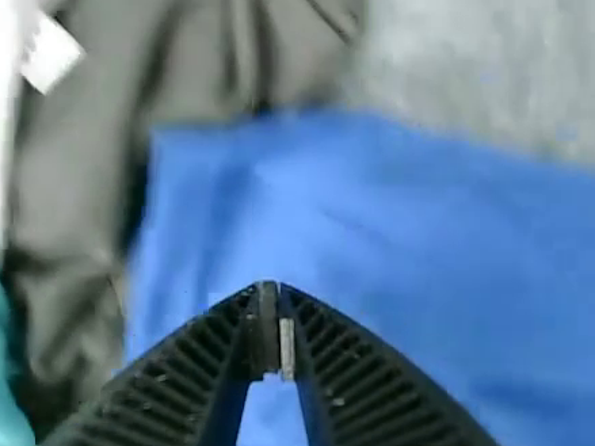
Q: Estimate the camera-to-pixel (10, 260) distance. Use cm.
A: 15.8 cm
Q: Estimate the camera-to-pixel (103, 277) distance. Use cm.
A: 16.7 cm
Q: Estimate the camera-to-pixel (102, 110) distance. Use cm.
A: 13.5 cm
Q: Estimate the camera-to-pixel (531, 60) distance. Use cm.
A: 15.8 cm
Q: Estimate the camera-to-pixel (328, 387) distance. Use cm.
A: 9.7 cm
